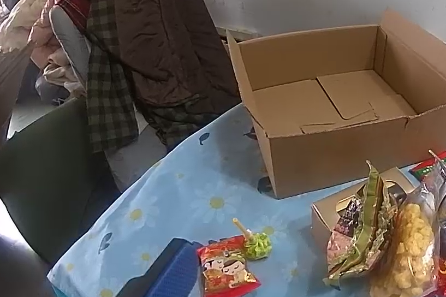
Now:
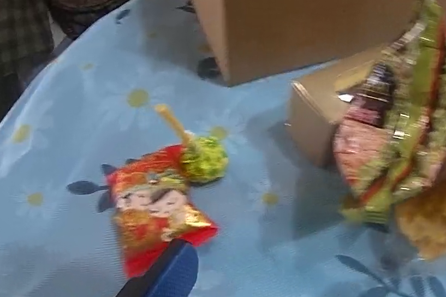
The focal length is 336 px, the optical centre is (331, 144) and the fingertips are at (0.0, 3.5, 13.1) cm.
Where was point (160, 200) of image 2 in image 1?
[230, 265]
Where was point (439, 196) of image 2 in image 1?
[384, 276]
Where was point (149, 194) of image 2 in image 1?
[223, 261]
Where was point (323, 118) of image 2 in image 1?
[327, 228]
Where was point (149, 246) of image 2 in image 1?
[220, 290]
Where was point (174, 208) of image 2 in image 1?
[237, 271]
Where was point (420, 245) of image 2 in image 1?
out of view
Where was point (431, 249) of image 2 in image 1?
out of view
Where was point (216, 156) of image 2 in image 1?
[264, 244]
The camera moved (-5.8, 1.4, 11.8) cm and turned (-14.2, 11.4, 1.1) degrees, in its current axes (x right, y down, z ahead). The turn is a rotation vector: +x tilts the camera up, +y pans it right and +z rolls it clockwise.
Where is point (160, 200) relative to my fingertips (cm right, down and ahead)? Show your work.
Same point in image 1: (230, 265)
Lens distortion: too large to triangulate
Depth by eye ≈ 14.6 cm
Right of the camera ≈ -8.3 cm
Down from the camera ≈ 2.7 cm
Offset = (right, down, depth) - fingertips = (-8.3, 2.7, 14.6) - (0.0, 3.5, 13.1) = (-8.3, -0.8, 1.5) cm
Is that point where the fingertips would close? no
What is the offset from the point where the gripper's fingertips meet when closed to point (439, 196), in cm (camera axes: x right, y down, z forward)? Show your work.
Same point in image 1: (384, 276)
Lens distortion: large, but it has little effect on this depth
With the camera's turn undone = (384, 276) rotated by (14.2, -11.4, -1.1) degrees = (317, 185)
Parallax in x = 317 - 439 = -122 px
Pixels from centre = 317 - 331 = -14 px
Depth = (focal length * move right - pixels from centre * move ahead) / parallax = (336 * (-5.8) - (-14) * 11.8) / (-122) = (-1948.8 - (-165.2)) / (-122) = -1783.6 / (-122) = 14.6 cm
Right of the camera ≈ 4.9 cm
Down from the camera ≈ 2.4 cm
Offset = (right, down, depth) - fingertips = (4.9, 2.4, 14.6) - (0.0, 3.5, 13.1) = (4.9, -1.1, 1.5) cm
Is that point where the fingertips would close? no
